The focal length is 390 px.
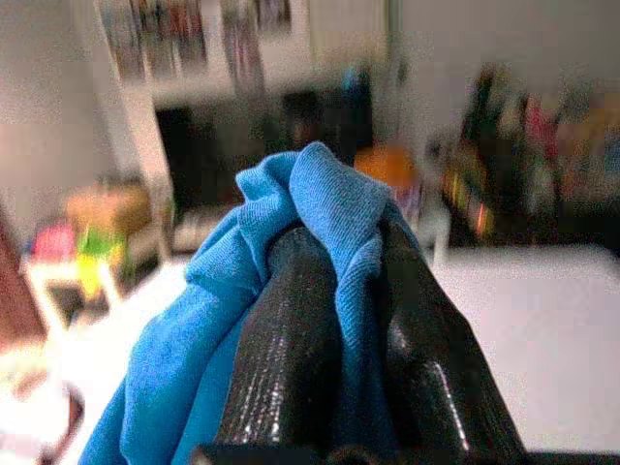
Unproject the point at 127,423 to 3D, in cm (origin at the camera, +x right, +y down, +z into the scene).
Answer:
(-4.2, 4.5, 9.0)

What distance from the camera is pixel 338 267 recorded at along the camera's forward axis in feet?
0.230

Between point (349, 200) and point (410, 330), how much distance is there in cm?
3.2

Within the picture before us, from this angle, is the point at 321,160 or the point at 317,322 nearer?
the point at 317,322

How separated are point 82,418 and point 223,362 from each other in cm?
43.7

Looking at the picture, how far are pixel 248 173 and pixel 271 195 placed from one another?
0.014 metres

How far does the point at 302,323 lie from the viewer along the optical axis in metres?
0.059

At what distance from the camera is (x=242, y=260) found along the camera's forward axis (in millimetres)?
98

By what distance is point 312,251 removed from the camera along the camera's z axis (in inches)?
2.99

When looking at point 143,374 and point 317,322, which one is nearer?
point 317,322

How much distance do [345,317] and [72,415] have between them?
496 millimetres

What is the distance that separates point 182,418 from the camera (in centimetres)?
8.9

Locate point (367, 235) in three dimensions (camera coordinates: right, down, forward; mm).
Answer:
(11, 1, 75)

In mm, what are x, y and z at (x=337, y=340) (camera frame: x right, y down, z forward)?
(4, 18, 61)

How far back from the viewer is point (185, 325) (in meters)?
0.097

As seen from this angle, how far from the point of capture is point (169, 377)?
91 mm

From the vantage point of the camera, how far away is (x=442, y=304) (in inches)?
2.46

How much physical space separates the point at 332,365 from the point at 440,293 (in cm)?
2.2

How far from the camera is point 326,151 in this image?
0.096 m

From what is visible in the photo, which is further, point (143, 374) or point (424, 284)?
point (143, 374)

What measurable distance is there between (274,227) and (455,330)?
50 millimetres
